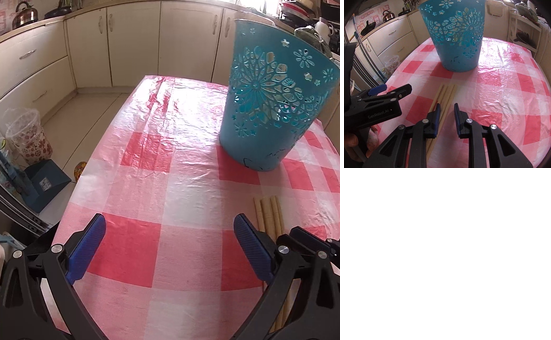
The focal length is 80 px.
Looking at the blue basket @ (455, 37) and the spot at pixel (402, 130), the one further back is the blue basket @ (455, 37).
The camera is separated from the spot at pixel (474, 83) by 6.0 inches.
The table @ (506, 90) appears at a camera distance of 5.0 inches.
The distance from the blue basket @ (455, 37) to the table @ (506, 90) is 5.3 inches.
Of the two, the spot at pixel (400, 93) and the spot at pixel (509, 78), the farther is the spot at pixel (509, 78).
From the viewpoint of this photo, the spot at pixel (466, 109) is 4.9 inches away.
